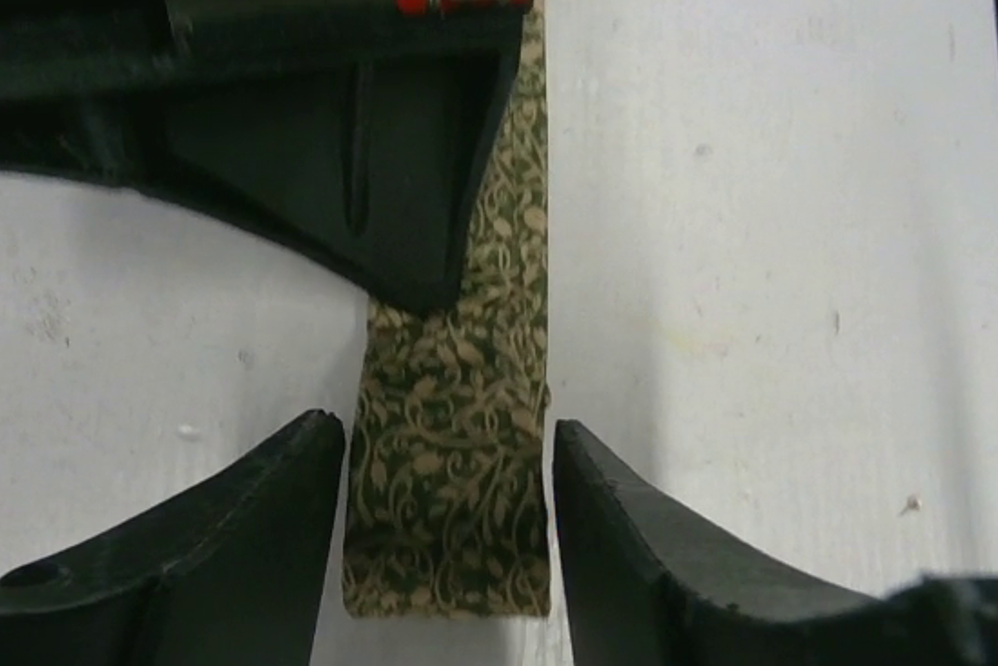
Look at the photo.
fingertip distance (the fabric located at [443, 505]) (cm) = 1.7
